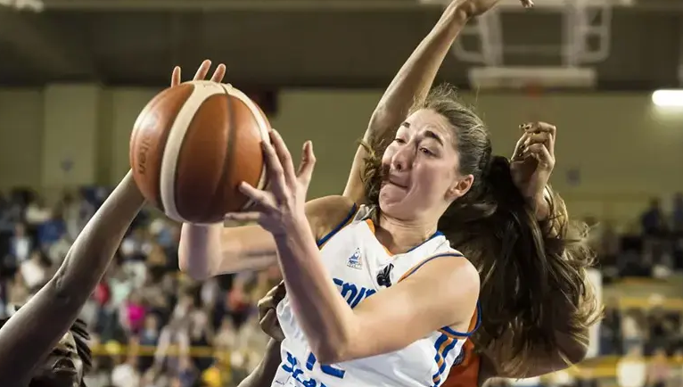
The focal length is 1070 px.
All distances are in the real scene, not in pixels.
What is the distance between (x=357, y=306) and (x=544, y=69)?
776 centimetres

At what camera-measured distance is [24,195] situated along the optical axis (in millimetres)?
14955

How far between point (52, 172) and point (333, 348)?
1450cm

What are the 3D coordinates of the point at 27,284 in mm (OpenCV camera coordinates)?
(-3468, 999, 11898)

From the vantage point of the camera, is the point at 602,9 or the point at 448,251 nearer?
the point at 448,251

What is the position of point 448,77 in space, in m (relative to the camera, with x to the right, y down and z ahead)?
(1.48, -1.62, 14.90)

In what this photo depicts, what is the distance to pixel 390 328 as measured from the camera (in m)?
2.25

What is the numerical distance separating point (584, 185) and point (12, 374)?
13.4 m

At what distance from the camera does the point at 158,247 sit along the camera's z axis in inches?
512

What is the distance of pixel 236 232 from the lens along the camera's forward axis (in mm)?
2556

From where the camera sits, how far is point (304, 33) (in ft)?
50.5

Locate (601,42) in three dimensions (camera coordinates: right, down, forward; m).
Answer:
(3.37, -1.96, 13.85)

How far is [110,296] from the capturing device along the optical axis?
11962 millimetres

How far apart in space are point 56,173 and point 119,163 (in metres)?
0.93

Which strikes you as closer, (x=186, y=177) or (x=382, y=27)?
(x=186, y=177)

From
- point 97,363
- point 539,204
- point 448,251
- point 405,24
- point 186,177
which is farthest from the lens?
point 405,24

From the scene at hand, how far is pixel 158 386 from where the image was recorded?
10349mm

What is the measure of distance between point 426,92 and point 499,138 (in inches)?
475

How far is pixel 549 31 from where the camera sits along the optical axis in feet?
47.8

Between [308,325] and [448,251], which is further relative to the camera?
[448,251]

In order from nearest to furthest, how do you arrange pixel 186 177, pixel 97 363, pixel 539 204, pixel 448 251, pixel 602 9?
pixel 186 177 → pixel 448 251 → pixel 539 204 → pixel 97 363 → pixel 602 9

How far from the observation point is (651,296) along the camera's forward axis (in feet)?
42.8

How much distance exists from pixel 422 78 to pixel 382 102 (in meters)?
0.14
